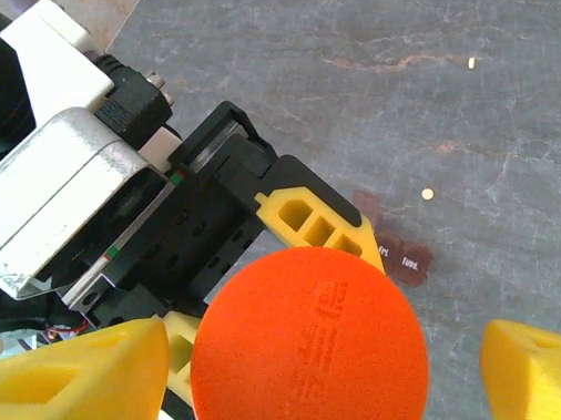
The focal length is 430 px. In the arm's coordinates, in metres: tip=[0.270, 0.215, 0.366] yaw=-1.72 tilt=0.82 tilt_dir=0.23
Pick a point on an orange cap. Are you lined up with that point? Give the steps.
Orange cap: at (310, 358)
Going straight down, the gripper lands at: (325, 339)
Gap right in the picture: about 0.000 m
Gap up in the picture: about -0.003 m
Picture right, in the arm's axes = (cos(yaw), sin(yaw)) = (cos(-1.72), sin(-1.72)) = (-0.149, -0.989)
Picture up, in the arm's axes = (-sin(yaw), cos(yaw)) = (0.989, -0.149)
Move = gap right * picture right + gap up * picture up = 0.000 * (-0.149, -0.989) + (-0.003) * (0.989, -0.149) = (-0.003, 0.000) m
New position = tip + move = (0.270, 0.215) + (-0.003, 0.000) = (0.267, 0.215) m
Distance to move = sqrt((-0.003)^2 + 0.000^2) = 0.003 m
Lined up (within 0.02 m)? 0.003 < 0.02, so yes
